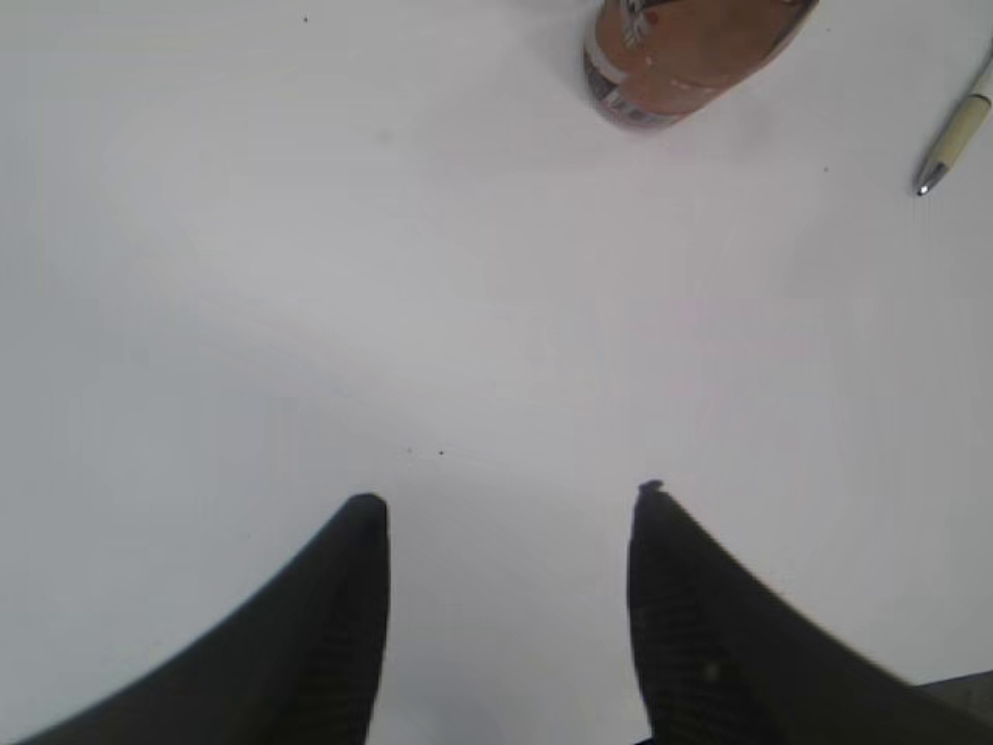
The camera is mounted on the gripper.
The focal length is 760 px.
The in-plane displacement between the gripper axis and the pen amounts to 21.1 centimeters right and 4.3 centimeters up.
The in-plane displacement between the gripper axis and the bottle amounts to 5.2 centimeters right and 7.1 centimeters up.
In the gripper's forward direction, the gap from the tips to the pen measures 26.5 centimeters.
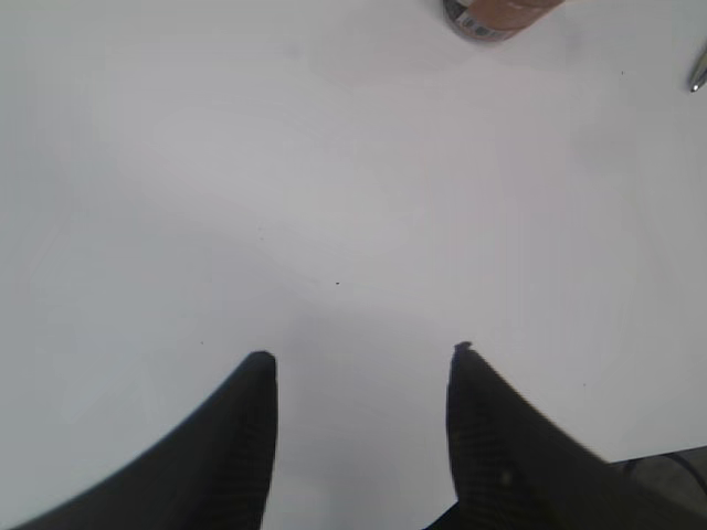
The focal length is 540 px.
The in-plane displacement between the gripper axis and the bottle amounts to 6.7 centimeters right and 8.0 centimeters up.
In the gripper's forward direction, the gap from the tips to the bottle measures 19.5 centimeters.
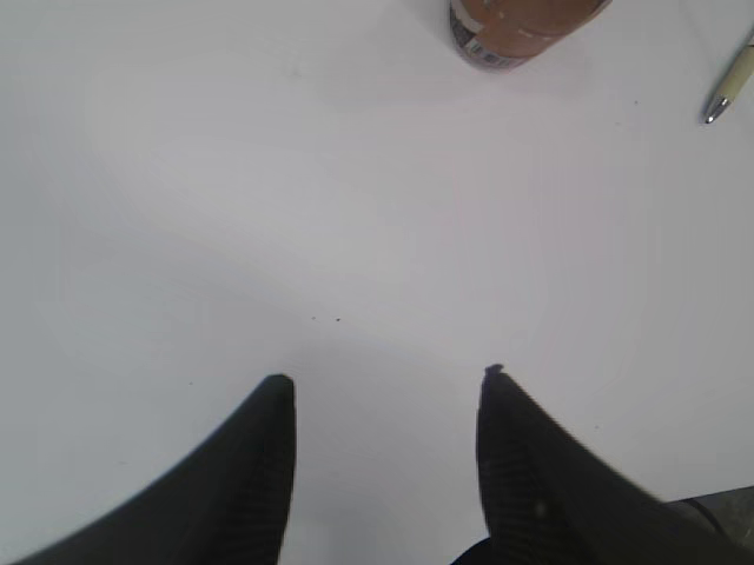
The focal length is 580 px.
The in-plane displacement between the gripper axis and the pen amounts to 21.1 centimeters right and 5.7 centimeters up.
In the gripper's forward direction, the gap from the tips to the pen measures 26.3 centimeters.
